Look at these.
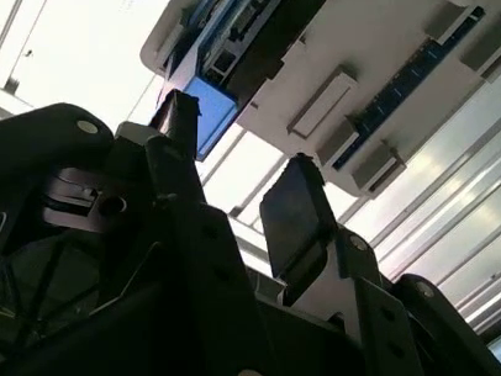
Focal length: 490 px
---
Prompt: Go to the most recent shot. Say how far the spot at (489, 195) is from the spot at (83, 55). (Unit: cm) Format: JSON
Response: {"estimate_cm": 34.0}

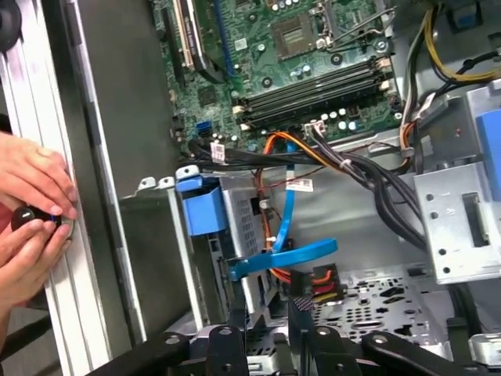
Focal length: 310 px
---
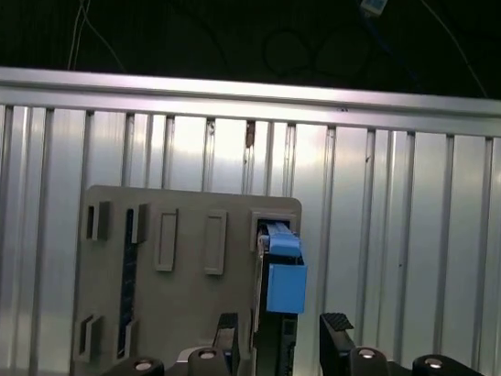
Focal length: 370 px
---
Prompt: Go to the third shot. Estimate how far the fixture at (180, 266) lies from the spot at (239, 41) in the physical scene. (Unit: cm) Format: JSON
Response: {"estimate_cm": 100.1}

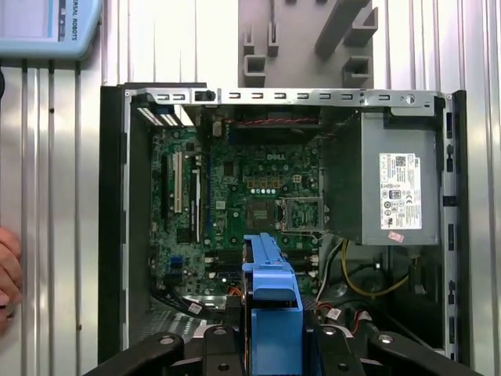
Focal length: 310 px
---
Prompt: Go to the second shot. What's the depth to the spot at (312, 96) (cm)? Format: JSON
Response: {"estimate_cm": 32.2}

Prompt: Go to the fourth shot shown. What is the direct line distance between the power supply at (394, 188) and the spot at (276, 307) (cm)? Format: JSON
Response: {"estimate_cm": 23.7}

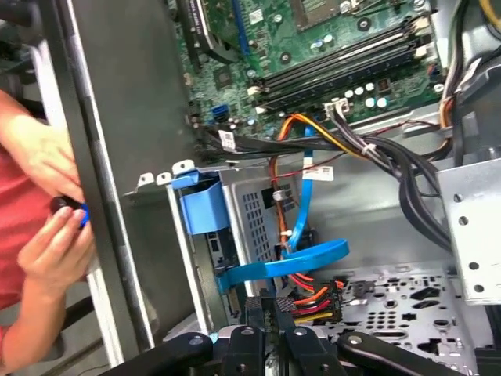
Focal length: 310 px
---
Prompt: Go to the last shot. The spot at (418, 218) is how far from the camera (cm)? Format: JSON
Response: {"estimate_cm": 17.6}

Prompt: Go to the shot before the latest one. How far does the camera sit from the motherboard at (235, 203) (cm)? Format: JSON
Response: {"estimate_cm": 45.2}

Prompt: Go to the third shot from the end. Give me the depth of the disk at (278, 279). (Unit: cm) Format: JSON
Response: {"estimate_cm": 19.8}

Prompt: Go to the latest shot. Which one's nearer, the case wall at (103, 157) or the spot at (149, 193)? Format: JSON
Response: {"estimate": "case wall at (103, 157)"}

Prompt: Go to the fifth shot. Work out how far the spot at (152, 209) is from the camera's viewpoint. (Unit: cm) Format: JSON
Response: {"estimate_cm": 27.5}

